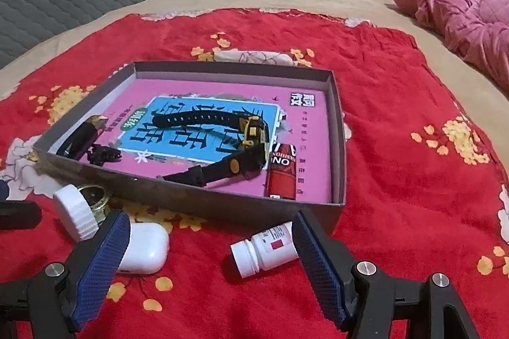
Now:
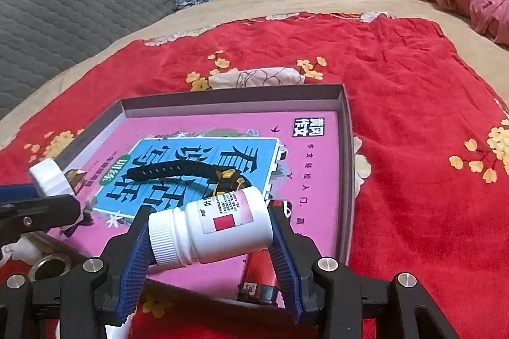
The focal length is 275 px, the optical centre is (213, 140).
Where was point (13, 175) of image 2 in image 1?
[17, 124]
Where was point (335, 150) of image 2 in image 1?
[324, 118]
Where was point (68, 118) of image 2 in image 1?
[73, 76]
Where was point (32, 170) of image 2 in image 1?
moved
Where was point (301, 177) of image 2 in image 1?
[299, 132]
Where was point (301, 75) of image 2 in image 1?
[294, 61]
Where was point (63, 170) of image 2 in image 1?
[82, 116]
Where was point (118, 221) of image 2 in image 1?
[147, 157]
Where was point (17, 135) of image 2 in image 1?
[17, 88]
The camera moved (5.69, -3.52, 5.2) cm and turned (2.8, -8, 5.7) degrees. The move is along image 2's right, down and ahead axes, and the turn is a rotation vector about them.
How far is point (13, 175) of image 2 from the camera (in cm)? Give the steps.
Same point in image 1: (17, 124)
Lens distortion: too large to triangulate
Estimated depth ≈ 34.4 cm
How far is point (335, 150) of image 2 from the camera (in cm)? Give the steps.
Same point in image 1: (324, 118)
Lens distortion: too large to triangulate
Estimated depth ≈ 22.2 cm
